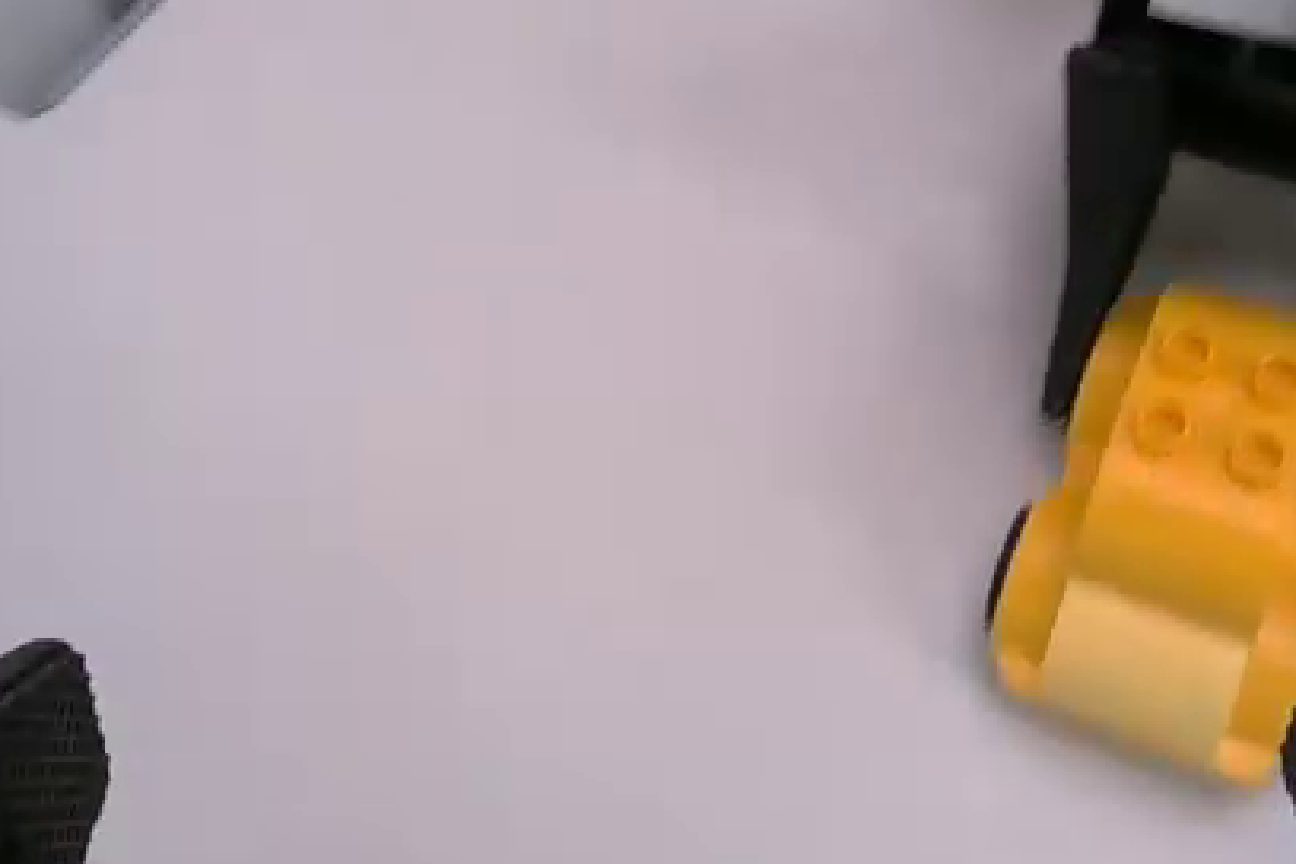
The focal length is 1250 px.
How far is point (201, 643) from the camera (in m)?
0.283
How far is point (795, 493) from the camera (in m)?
0.283
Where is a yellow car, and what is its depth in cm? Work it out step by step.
Position in the image: (1189, 532)
Edge pixels: (1112, 738), (1276, 308)
Size in pixels = √((1276 - 1112)² + (738 - 308)²) = 460 px
Real size ≈ 8.8 cm
Distance from the camera = focal length · real size / size in pixels = 1250 · 8.8 / 460 = 23.9 cm
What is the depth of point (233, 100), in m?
0.386
